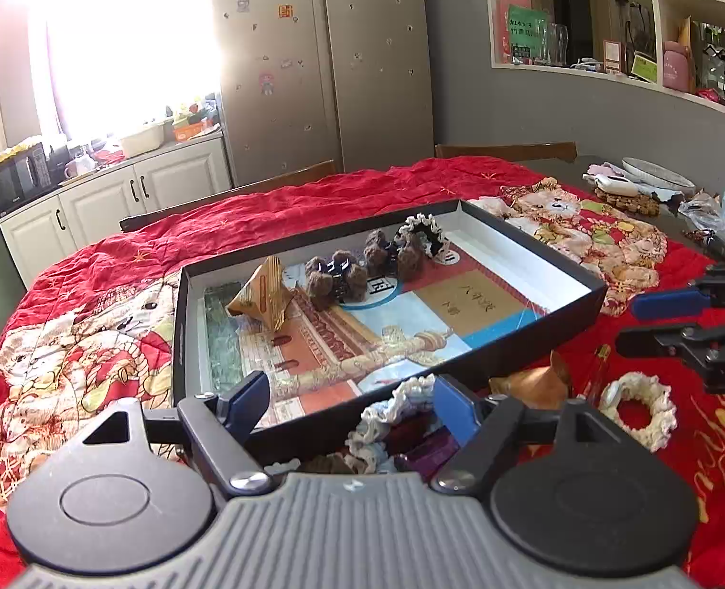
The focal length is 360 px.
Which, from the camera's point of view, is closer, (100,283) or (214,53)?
(100,283)

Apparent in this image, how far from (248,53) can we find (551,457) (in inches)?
56.78

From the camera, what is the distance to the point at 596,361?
20.4 cm

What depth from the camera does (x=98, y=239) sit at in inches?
56.35

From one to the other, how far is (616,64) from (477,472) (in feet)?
4.21

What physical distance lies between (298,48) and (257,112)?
0.30 meters

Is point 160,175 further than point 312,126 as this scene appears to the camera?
Yes

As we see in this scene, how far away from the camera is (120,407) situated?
0.08 meters

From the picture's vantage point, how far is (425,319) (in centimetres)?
28.1

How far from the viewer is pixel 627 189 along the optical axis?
52.7cm

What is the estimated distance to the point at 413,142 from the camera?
1512mm

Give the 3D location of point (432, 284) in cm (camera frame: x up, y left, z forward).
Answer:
(0.9, -6.4, 32.1)

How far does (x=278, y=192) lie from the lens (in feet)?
1.87

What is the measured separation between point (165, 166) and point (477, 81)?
1464mm

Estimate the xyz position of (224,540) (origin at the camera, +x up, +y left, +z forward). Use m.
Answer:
(-0.037, 0.021, 0.041)

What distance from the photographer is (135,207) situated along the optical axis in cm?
145.4

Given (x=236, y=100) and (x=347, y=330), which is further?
(x=236, y=100)

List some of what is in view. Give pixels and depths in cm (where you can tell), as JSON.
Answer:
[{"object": "cream scrunchie", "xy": [640, 409], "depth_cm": 18.1}, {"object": "tan pyramid pouch", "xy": [263, 294], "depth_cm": 27.1}, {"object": "brown pouch", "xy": [530, 385], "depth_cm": 18.3}, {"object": "black tray", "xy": [543, 254], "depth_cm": 30.5}, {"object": "plate", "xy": [654, 173]}, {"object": "blue-white scrunchie", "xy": [391, 409], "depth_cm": 16.3}]
